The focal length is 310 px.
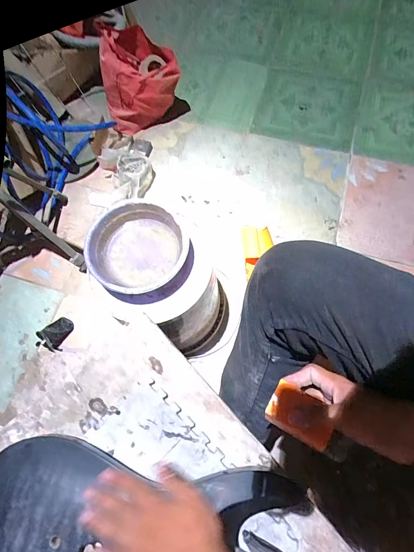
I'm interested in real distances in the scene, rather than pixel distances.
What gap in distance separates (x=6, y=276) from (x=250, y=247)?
2.654 ft

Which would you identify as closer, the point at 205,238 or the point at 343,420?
the point at 343,420

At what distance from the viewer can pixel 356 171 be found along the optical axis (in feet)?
3.621

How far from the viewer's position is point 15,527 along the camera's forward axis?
38.7 cm

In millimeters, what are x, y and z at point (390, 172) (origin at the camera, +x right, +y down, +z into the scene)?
(653, -366, 1107)

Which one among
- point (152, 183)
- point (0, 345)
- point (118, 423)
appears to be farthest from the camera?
point (152, 183)

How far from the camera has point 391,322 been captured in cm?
33.8

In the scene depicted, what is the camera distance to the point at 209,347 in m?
0.920

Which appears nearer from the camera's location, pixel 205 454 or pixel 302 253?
pixel 302 253

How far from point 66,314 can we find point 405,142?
4.306 feet

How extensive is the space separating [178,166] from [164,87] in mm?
268

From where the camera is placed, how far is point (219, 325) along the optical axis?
900 millimetres

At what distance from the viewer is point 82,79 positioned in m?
1.202

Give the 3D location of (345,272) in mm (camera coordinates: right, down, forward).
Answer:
(158, -3, 354)

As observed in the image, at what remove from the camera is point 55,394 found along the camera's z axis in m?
0.499

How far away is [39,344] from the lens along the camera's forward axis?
944mm

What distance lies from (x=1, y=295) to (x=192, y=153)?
0.815m

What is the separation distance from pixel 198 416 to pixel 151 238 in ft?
1.224

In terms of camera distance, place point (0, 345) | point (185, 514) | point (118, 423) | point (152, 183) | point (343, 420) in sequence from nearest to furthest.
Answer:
1. point (343, 420)
2. point (185, 514)
3. point (118, 423)
4. point (0, 345)
5. point (152, 183)

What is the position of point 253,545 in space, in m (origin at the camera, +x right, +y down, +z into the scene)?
(0.058, 0.336, 0.389)

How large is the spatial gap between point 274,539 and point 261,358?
0.233 meters

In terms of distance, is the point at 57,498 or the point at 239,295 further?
the point at 239,295

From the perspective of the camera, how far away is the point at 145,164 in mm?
1087
